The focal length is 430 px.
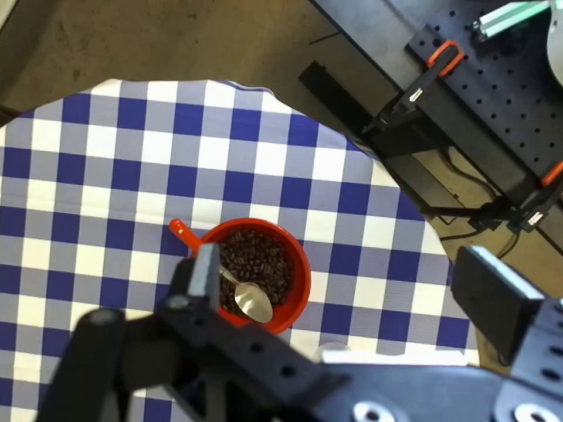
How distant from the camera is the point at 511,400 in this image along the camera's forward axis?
0.263ft

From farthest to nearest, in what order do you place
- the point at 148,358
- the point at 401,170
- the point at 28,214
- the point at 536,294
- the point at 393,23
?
the point at 401,170, the point at 28,214, the point at 393,23, the point at 536,294, the point at 148,358

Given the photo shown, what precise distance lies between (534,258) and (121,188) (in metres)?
1.359

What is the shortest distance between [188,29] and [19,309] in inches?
42.52

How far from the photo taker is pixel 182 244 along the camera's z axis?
61.4 cm

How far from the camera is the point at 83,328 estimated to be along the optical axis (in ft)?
0.323

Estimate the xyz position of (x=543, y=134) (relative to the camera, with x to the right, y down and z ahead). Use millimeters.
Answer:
(325, -96, 560)

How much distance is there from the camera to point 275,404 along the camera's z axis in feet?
0.263

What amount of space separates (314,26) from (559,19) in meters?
0.975

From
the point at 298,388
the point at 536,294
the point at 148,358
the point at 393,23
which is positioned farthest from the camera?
the point at 393,23

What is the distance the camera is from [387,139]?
107.2 cm

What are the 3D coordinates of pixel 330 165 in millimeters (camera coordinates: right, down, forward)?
(68, -64, 608)

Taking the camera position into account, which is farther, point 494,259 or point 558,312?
point 494,259

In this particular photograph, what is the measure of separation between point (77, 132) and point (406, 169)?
3.281 ft

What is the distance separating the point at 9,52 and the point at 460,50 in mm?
1465

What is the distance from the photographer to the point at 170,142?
60.5 cm

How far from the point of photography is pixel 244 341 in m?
0.092

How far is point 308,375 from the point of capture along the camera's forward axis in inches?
3.29

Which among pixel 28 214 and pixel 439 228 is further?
pixel 439 228

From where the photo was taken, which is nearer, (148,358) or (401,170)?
(148,358)

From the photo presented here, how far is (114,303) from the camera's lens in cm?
62.1

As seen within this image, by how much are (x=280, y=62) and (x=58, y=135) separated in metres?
0.934

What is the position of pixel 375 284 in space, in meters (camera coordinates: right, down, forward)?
(0.132, 0.104, 0.620)
